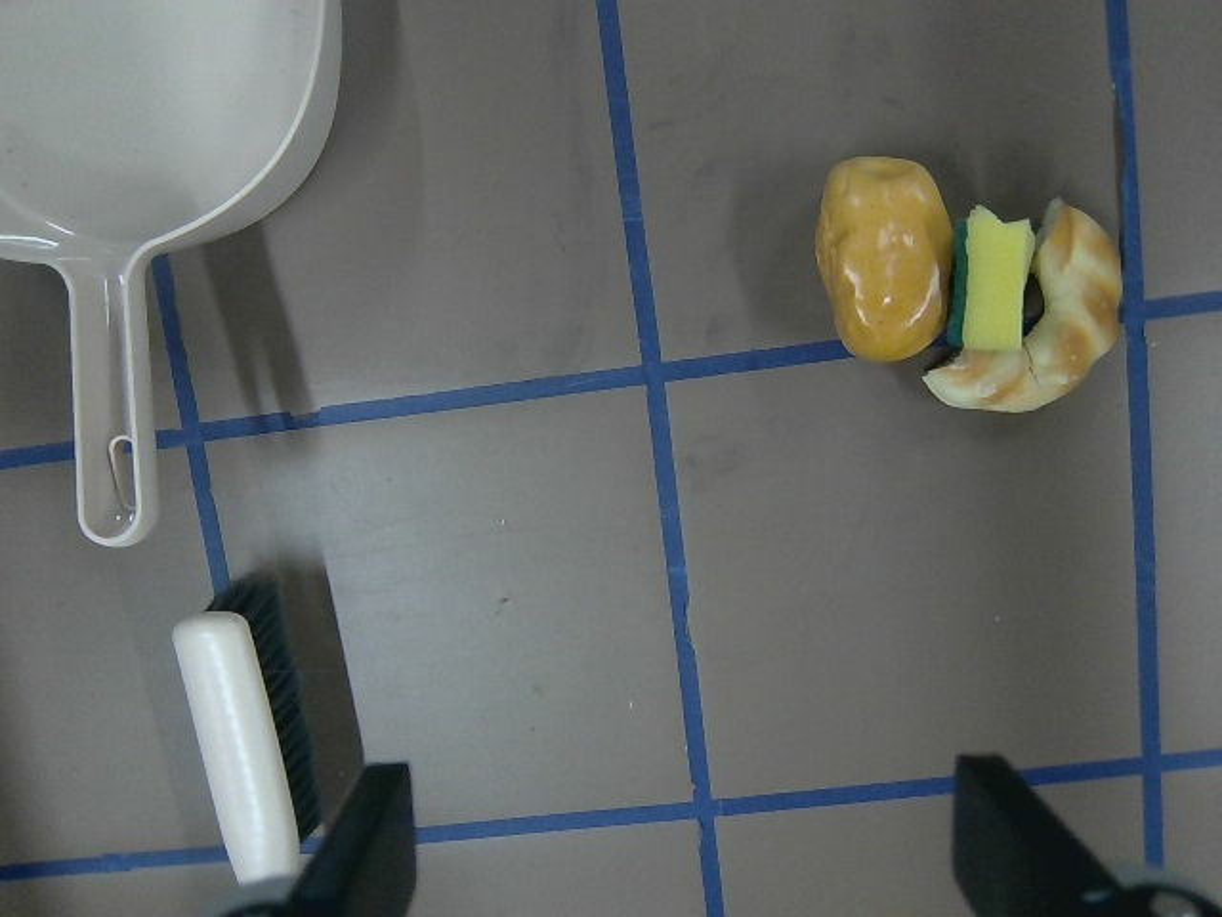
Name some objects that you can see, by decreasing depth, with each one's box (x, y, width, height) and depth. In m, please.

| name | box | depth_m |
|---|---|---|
| white plastic pan | [0, 0, 340, 546] | 0.442 |
| white brush | [174, 611, 128, 274] | 0.421 |
| yellow sponge | [957, 206, 78, 146] | 0.372 |

